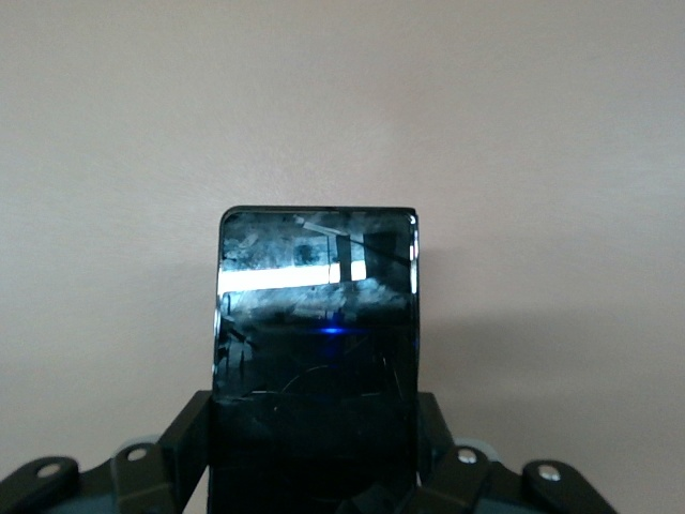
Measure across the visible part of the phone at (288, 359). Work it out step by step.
Real size ≈ 7.3 cm
Edges: (214, 358), (417, 362)
Size in the image = √((417 − 214)² + (362 − 358)²) = 203 px
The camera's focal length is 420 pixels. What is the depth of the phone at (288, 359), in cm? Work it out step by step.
Distance = focal length × real size / size in the image = 420 × 7.3 / 203 = 15.1 cm
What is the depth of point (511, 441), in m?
0.23
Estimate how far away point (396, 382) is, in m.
0.15
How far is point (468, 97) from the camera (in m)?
0.24
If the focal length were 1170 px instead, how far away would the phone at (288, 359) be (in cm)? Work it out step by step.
Distance = focal length × real size / size in the image = 1170 × 7.3 / 203 = 42.1 cm
